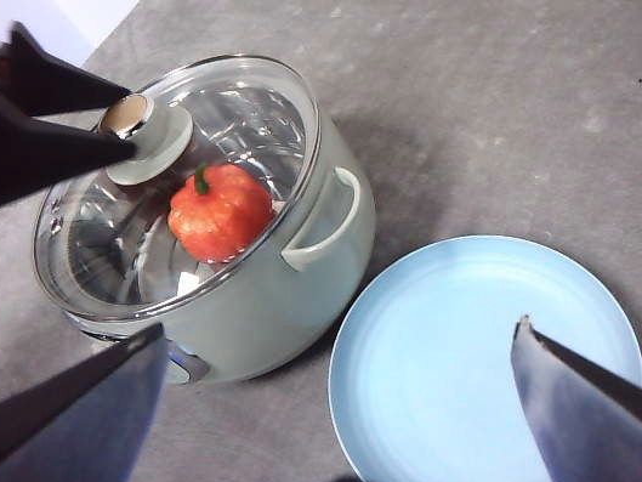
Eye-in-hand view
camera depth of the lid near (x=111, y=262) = 41.8 centimeters
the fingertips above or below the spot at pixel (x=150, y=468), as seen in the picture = above
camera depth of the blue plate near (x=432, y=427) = 36.4 centimeters
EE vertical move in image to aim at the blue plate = down
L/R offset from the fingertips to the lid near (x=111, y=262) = left 17.4 centimeters
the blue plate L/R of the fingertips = right
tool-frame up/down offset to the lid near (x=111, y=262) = down 10.1 centimeters
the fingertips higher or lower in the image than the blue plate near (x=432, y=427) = higher
